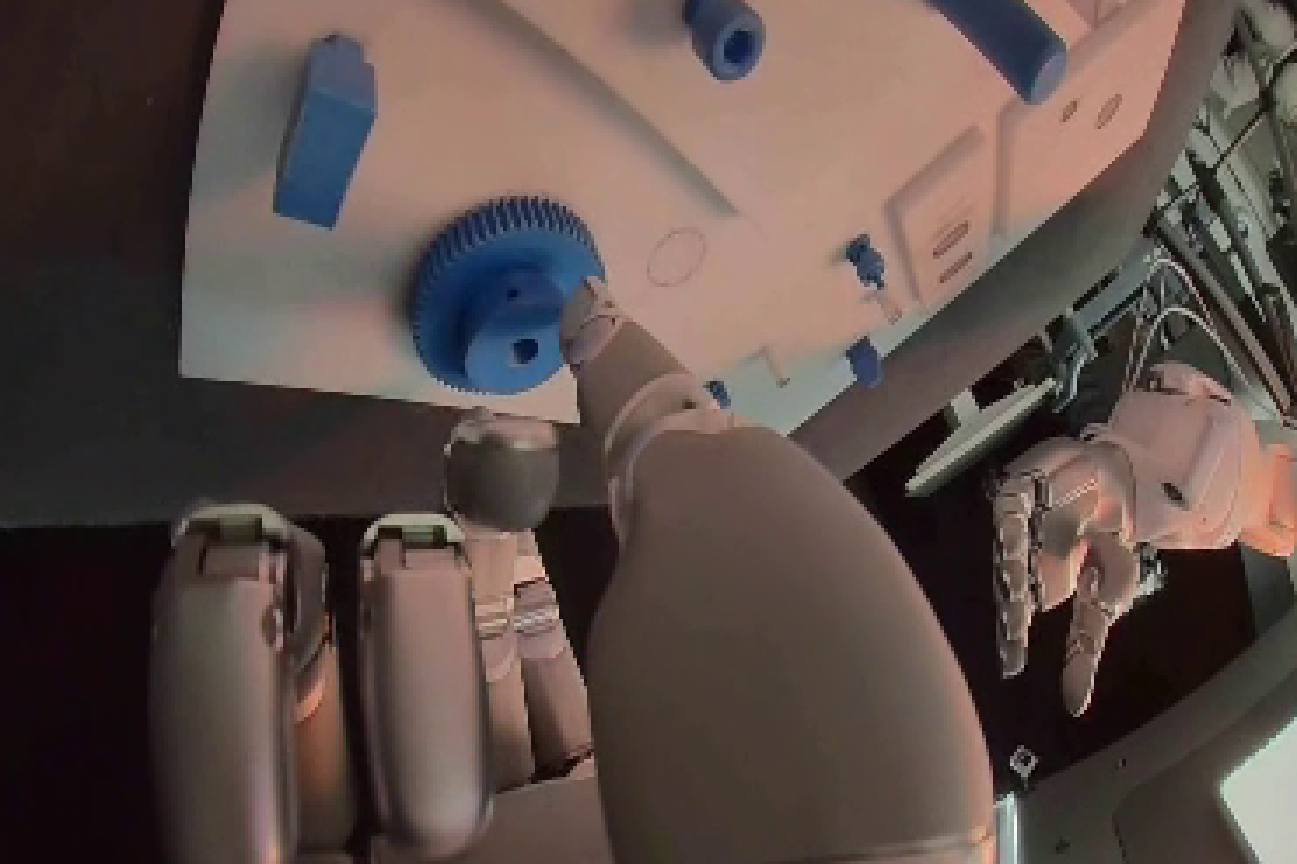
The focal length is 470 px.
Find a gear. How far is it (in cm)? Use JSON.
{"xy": [498, 295], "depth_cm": 11.5}
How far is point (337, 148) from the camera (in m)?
0.060
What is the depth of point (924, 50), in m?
0.097
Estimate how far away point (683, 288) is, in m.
0.171
